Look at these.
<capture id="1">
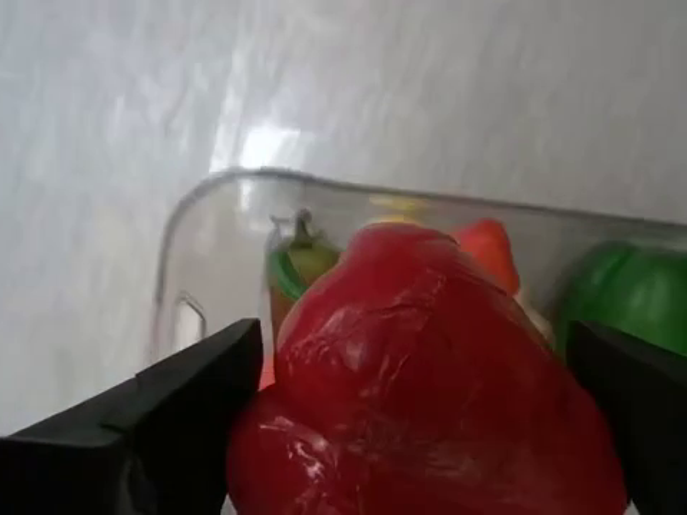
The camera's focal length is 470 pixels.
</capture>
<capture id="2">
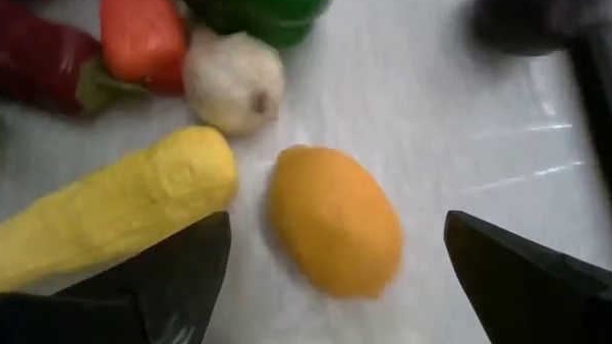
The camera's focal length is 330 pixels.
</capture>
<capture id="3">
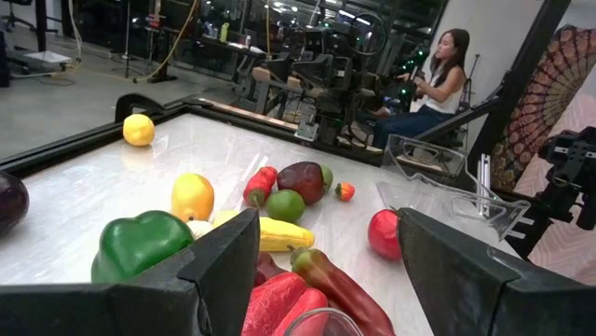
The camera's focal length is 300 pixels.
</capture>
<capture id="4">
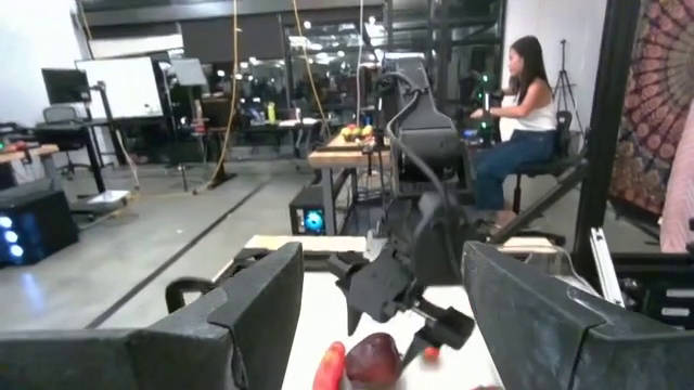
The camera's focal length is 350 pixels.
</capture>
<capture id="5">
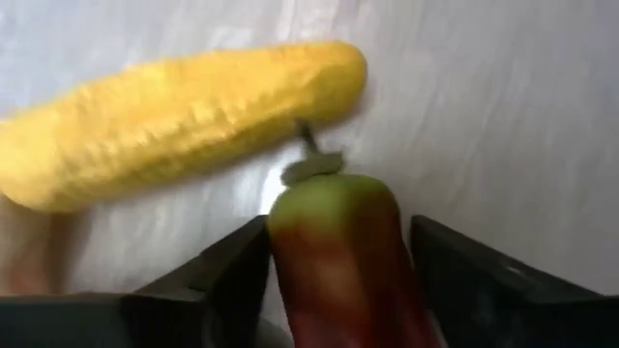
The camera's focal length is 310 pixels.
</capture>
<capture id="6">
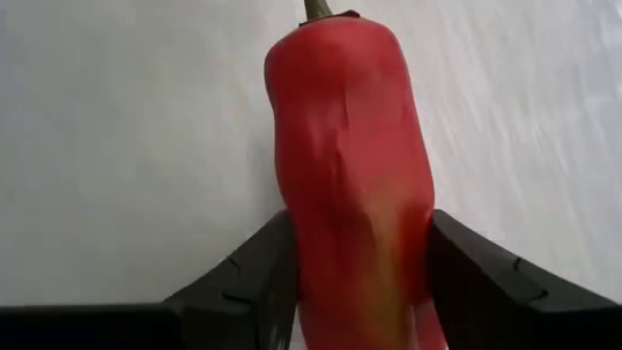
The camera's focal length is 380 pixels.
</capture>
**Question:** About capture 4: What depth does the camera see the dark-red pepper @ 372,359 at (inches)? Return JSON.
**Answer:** {"value_in": 18.0}

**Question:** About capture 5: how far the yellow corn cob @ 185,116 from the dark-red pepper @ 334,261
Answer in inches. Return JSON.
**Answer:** {"value_in": 2.4}

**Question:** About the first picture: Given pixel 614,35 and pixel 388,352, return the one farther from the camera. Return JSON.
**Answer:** {"value": "pixel 614,35"}

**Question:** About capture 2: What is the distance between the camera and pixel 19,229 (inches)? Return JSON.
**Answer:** {"value_in": 4.9}

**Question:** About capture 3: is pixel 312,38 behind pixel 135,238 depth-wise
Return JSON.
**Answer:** {"value": true}

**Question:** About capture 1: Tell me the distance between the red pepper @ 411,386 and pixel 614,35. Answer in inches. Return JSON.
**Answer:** {"value_in": 10.6}

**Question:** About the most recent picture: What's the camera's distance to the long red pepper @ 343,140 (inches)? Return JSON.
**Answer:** {"value_in": 3.5}

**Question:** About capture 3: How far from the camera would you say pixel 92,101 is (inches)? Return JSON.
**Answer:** {"value_in": 121.4}

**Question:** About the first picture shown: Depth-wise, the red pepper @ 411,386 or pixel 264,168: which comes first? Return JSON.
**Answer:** {"value": "red pepper @ 411,386"}

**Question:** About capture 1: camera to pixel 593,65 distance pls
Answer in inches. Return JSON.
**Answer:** {"value_in": 9.9}

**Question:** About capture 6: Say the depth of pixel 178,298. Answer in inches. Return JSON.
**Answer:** {"value_in": 2.4}

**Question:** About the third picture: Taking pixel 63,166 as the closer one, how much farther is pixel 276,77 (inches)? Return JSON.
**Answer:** {"value_in": 6.9}

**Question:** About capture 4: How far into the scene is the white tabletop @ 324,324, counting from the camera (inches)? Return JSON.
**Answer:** {"value_in": 23.9}

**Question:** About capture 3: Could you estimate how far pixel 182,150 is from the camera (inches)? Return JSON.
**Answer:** {"value_in": 21.6}

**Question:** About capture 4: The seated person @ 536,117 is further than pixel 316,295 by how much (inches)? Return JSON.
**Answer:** {"value_in": 71.5}

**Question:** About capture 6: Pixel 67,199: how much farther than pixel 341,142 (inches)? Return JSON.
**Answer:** {"value_in": 2.3}

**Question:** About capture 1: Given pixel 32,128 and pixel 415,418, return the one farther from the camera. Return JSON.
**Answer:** {"value": "pixel 32,128"}

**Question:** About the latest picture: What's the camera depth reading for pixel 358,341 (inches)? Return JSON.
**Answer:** {"value_in": 3.5}

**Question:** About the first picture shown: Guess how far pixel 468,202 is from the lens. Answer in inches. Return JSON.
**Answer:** {"value_in": 10.2}

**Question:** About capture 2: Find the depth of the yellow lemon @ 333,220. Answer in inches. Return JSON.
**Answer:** {"value_in": 5.4}

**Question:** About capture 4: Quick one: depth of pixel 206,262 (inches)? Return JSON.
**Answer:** {"value_in": 107.4}

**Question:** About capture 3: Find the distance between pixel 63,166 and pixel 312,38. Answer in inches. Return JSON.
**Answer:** {"value_in": 18.3}

